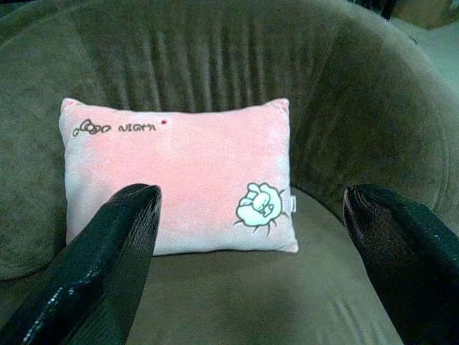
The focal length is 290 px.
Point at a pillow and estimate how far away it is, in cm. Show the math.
Position in the image: (219, 165)
Edges: (65, 176), (289, 176)
Size in pixels = 289 - 65 = 224 px
Physical size ≈ 36.9 cm
Distance = focal length · physical size / size in pixels = 290 · 36.9 / 224 = 47.8 cm
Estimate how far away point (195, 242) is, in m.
0.479
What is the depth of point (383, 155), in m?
0.460
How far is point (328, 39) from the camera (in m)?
0.511
